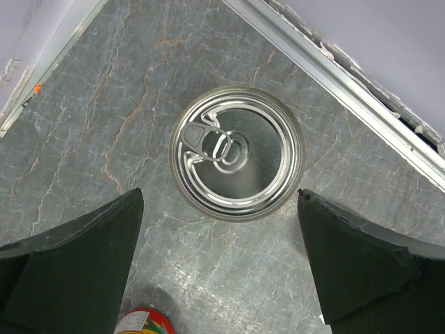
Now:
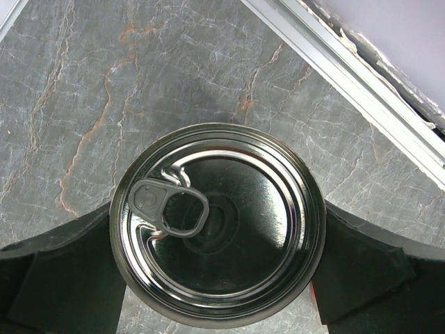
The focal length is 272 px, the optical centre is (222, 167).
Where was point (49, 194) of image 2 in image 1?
[96, 164]
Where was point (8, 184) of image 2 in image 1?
[65, 156]
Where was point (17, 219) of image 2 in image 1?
[70, 185]
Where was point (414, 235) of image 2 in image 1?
[385, 196]
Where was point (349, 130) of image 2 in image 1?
[328, 112]
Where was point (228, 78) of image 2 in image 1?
[235, 75]
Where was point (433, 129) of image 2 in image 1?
[398, 118]
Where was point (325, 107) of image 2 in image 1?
[309, 95]
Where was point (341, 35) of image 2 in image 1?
[320, 47]
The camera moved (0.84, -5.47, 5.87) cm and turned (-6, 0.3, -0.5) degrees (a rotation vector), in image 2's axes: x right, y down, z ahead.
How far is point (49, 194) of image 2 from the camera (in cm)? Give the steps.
Match in image 1: (96, 164)
Lens distortion: small
Corrected for the turn = (96, 164) rotated by (6, -0.3, 0.5) degrees = (94, 134)
Shift in y = 134 − 194 = -60 px
Pixels from centre = 134 − 167 = -33 px
Depth = (focal length × move down − pixels from centre × move ahead) / shift = (272 × (-5.47) − (-33) × 5.87) / (-60) = (-1487.84 − (-193.71)) / (-60) = -1294.13 / (-60) = 21.6 cm
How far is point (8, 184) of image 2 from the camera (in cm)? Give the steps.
Match in image 1: (65, 156)
Lens distortion: small
Corrected for the turn = (65, 156) rotated by (6, -0.3, 0.5) degrees = (62, 126)
Shift in y = 126 − 184 = -58 px
Pixels from centre = 126 − 167 = -41 px
Depth = (focal length × move down − pixels from centre × move ahead) / shift = (272 × (-5.47) − (-41) × 5.87) / (-58) = (-1487.84 − (-240.67)) / (-58) = -1247.17 / (-58) = 21.5 cm
